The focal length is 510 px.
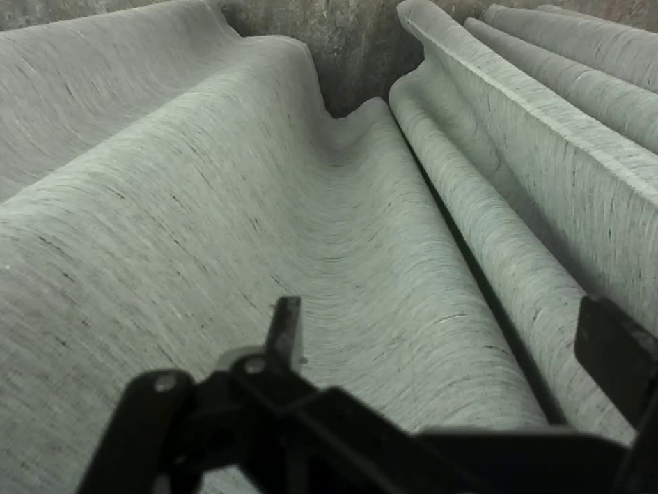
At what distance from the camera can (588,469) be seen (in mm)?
86

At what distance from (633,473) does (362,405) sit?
0.044 meters

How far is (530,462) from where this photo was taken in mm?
88

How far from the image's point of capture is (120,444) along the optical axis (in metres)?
0.091

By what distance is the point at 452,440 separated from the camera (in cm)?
9.3

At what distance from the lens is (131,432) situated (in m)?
0.094

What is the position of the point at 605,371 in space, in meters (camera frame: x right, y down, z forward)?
(0.077, 0.035, 0.141)

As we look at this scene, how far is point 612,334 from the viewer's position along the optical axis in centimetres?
13.7

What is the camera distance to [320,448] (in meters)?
0.087

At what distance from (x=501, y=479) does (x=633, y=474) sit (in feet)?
0.065

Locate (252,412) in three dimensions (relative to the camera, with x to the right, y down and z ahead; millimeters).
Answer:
(-16, 35, 108)

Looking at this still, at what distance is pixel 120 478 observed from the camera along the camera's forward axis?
0.084m

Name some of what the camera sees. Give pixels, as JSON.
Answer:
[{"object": "dark slit", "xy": [517, 345]}, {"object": "hem", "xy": [291, 49]}]
